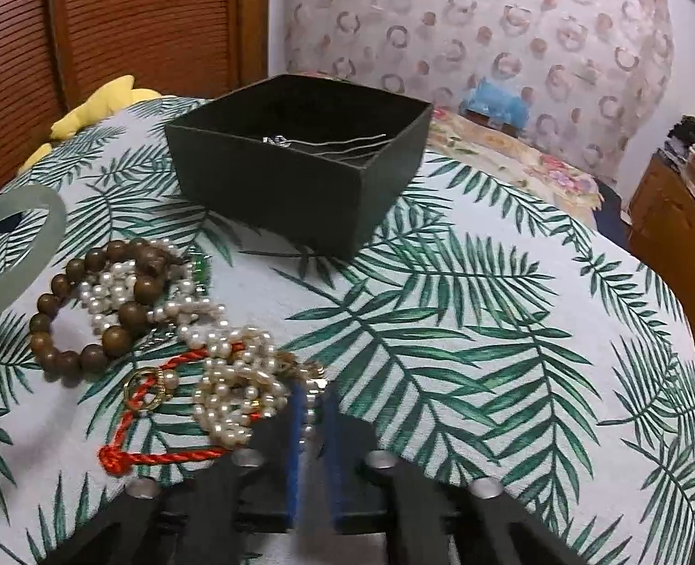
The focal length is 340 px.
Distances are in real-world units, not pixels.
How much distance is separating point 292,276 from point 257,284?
18 mm

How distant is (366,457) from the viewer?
78mm

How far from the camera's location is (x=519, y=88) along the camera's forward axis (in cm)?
150.3

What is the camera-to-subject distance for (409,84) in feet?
5.834

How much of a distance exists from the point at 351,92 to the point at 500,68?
1.868m

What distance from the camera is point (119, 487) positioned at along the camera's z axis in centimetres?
8.9

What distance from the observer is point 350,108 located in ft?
0.772

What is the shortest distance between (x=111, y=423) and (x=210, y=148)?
143 millimetres

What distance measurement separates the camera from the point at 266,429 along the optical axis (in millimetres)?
89

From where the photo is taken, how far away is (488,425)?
0.409ft

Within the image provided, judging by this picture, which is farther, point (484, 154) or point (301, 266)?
point (484, 154)

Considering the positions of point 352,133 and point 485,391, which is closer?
point 485,391

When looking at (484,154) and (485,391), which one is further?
(484,154)

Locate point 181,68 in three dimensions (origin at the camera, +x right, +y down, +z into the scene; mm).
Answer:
(-547, -765, 906)

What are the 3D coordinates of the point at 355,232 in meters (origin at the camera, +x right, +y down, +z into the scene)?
(0.004, -0.024, 0.161)

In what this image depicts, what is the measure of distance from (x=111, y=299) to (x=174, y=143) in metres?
0.098

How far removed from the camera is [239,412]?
0.113 metres
